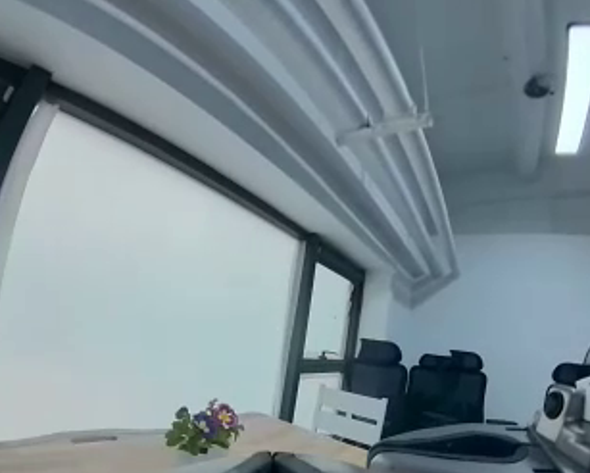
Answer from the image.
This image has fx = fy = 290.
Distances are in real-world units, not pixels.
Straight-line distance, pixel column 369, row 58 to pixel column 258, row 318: 1.31 metres.
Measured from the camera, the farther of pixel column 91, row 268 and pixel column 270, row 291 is pixel column 270, row 291.
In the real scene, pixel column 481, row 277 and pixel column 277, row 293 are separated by 2.45 metres, point to point.
